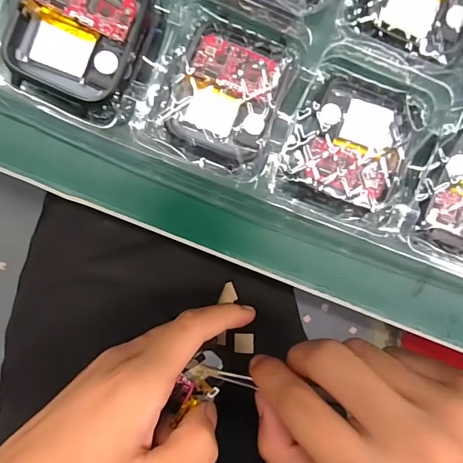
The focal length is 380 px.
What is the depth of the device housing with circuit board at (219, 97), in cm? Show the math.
Edges: (250, 33), (198, 158)
True span ≈ 4.8 cm
Span in the image = √((250 - 198)² + (158 - 33)²) = 135 px
Depth = focal length × true span / span in the image = 380 × 4.8 / 135 = 13.5 cm
